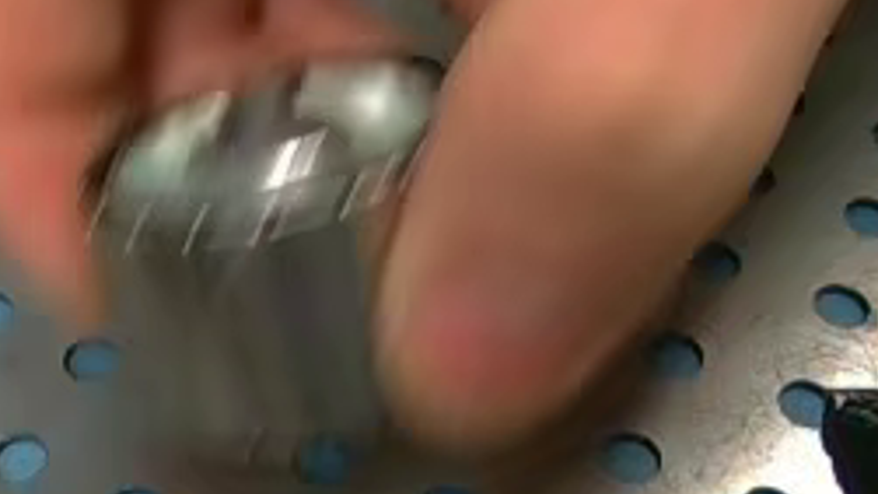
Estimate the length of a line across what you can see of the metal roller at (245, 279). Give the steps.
True size: about 4.1 cm
Endpoints: (217, 453), (278, 80)
Apparent size = sqrt((278 - 217)^2 + (453 - 80)^2) = 378 px
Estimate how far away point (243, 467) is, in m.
0.175
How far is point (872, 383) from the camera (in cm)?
17.8
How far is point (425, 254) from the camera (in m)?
0.113
